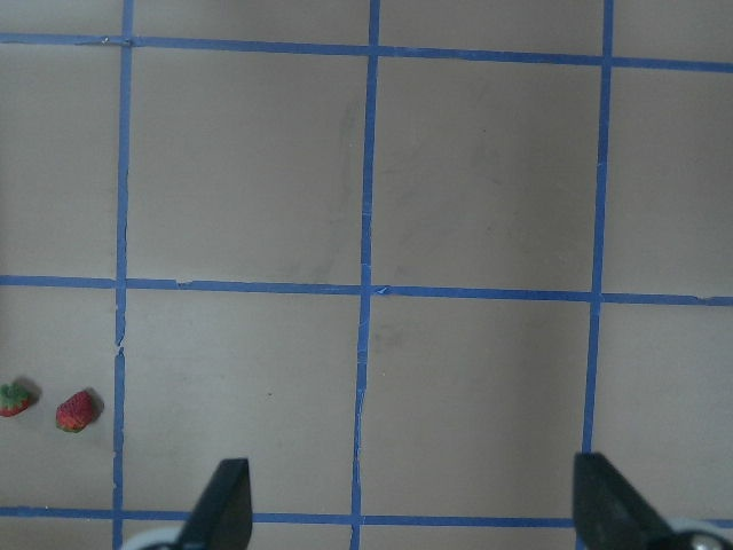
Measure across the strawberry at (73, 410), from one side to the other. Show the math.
True size ≈ 2.9 cm
Edge pixels: (67, 401), (85, 426)
Apparent size = √((85 - 67)² + (426 - 401)²) = 31 px
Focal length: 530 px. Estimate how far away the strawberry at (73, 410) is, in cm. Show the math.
Depth = focal length · true size / apparent size = 530 · 2.9 / 31 = 49.6 cm
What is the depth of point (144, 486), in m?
0.531
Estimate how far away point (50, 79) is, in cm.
51.6
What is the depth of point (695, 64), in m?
0.533
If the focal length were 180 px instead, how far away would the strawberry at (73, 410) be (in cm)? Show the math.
Depth = focal length · true size / apparent size = 180 · 2.9 / 31 = 16.8 cm
